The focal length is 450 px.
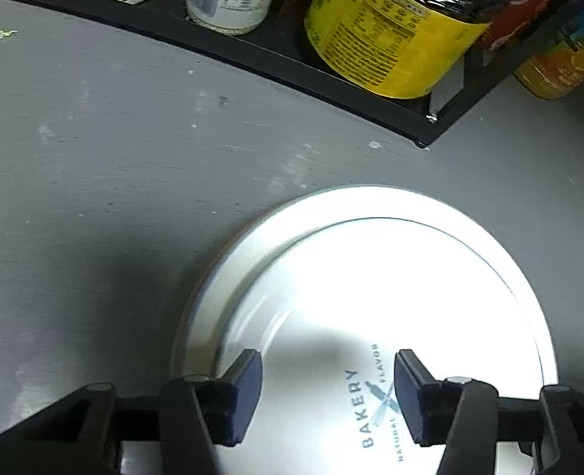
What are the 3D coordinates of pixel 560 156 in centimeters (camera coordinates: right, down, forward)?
(23.5, -7.5, 34.6)

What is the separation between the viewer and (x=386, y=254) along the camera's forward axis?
0.203 m

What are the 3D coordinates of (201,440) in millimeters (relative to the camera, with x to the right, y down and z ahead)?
(-17, 37, 76)

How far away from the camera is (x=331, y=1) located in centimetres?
22.8

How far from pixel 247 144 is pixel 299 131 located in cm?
3.4

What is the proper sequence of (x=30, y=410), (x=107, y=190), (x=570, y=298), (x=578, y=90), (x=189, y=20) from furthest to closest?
1. (x=578, y=90)
2. (x=570, y=298)
3. (x=189, y=20)
4. (x=107, y=190)
5. (x=30, y=410)

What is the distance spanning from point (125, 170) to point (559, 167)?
1.119ft

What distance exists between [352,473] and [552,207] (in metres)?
0.264

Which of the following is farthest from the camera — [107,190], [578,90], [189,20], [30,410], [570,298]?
[578,90]

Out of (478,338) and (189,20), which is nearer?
(478,338)

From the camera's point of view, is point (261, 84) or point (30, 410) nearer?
point (30, 410)

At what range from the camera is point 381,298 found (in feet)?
0.673

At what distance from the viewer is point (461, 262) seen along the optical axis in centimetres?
20.0

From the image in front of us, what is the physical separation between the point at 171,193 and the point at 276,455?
14.2 centimetres

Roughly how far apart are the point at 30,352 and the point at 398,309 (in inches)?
7.17

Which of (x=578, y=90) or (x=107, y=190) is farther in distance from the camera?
(x=578, y=90)

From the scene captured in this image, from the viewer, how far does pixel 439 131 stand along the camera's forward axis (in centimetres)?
27.5

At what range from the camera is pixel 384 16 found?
20.9 centimetres

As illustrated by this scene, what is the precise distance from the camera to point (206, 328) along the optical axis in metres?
0.182

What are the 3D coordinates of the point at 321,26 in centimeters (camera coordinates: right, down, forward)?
(1.5, -12.4, 24.5)

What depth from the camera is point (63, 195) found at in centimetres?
21.8

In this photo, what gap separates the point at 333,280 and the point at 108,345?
11.4 centimetres

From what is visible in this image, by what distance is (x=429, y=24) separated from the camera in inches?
8.03
